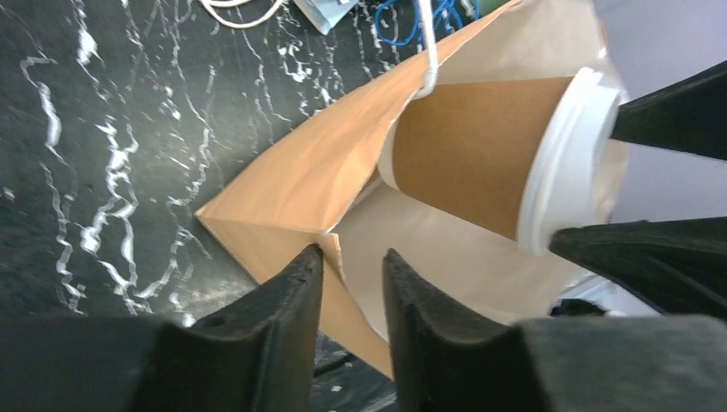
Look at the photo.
Point [120, 184] — depth?
Measured from the camera, point [120, 184] is 0.321 m away.
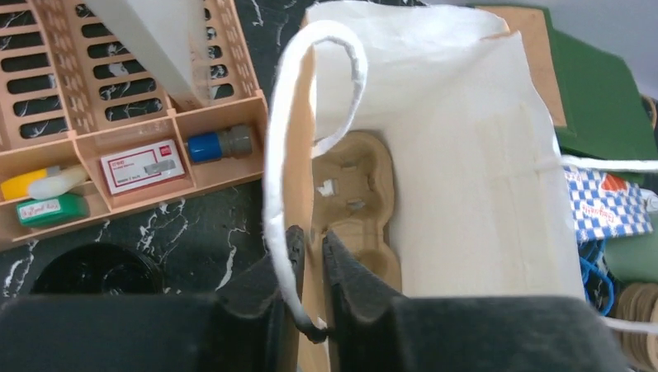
Point [89, 31] — depth?
Measured from the camera, point [89, 31] is 0.379 m away.
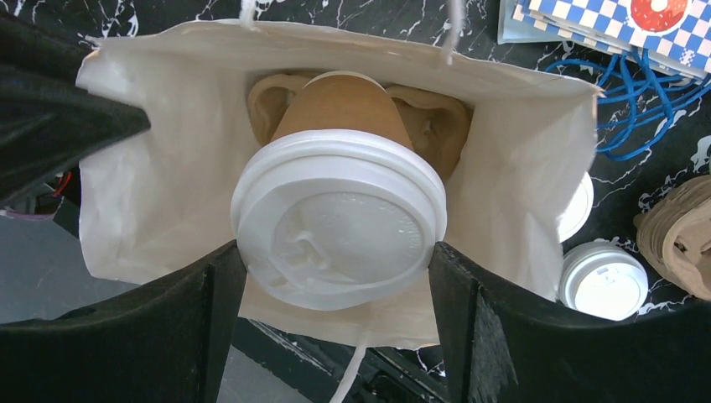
Point [437, 192] — depth?
Measured from the camera, point [437, 192] is 0.131 m away.
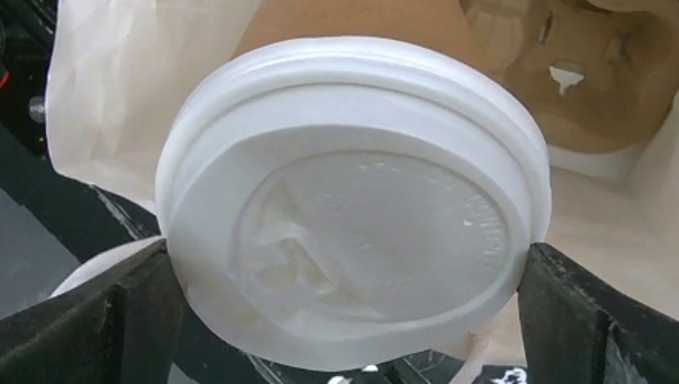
Point [135, 208] — depth?
Measured from the camera, point [135, 208] is 0.513 m away.
